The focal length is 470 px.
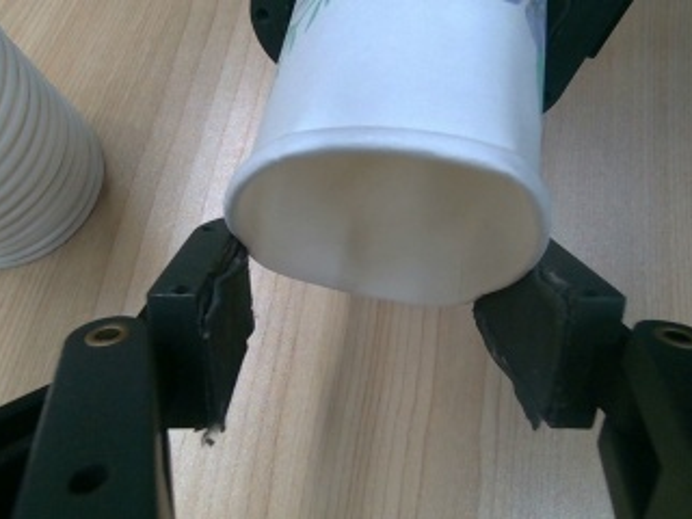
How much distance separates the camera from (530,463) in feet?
0.50

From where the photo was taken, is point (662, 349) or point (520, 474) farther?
point (520, 474)

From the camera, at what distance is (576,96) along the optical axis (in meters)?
0.20

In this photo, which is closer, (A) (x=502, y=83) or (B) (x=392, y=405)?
(A) (x=502, y=83)

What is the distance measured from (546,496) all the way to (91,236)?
18.2 cm

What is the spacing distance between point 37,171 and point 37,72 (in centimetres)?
3.4

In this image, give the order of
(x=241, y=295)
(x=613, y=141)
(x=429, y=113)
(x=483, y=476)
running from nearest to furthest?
(x=429, y=113)
(x=241, y=295)
(x=483, y=476)
(x=613, y=141)

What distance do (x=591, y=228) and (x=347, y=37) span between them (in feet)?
0.46

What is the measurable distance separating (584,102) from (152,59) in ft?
0.60

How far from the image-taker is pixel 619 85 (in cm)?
19.9

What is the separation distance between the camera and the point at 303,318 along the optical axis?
16.6 centimetres

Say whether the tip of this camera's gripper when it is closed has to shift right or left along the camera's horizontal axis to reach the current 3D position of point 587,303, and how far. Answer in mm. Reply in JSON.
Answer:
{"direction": "right", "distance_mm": 31}

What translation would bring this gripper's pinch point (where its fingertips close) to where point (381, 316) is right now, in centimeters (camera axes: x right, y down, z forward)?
(0.5, 1.8, 5.5)

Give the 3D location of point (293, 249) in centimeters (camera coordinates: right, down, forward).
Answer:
(-1.0, -0.2, 9.2)

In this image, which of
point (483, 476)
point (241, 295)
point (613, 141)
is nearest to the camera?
point (241, 295)

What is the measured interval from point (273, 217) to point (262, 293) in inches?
3.50

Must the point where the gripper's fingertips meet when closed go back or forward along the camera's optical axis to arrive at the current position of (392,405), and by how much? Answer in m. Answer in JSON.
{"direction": "forward", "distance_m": 0.046}

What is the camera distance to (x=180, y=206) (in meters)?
0.18

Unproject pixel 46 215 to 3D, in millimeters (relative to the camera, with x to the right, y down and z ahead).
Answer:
(-103, -15, 157)

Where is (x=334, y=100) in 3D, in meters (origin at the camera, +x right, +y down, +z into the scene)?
(-0.002, -0.024, 0.070)

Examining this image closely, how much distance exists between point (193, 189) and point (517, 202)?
14.0 centimetres

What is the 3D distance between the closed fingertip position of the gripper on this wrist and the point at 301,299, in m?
0.06

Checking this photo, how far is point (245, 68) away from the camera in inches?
7.80

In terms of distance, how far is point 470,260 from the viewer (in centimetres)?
8.5

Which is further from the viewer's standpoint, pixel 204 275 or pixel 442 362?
pixel 442 362

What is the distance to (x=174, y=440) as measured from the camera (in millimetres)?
153

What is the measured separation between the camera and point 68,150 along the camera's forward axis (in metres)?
0.16
